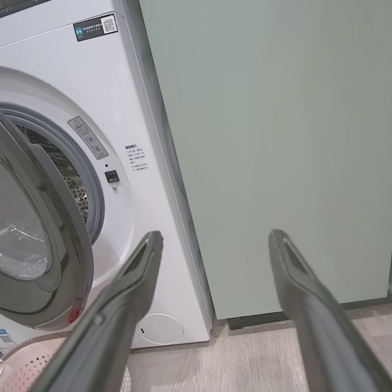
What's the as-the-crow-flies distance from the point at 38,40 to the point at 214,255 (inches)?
About 19.8 in.
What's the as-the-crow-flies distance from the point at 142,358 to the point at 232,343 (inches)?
About 9.9 in.
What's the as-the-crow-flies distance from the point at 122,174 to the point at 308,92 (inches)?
About 14.7 in.
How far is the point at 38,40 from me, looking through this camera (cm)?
Maybe 46.2 cm.
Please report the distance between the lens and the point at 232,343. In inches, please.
Depth: 26.9 in.
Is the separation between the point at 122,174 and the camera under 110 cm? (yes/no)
Yes
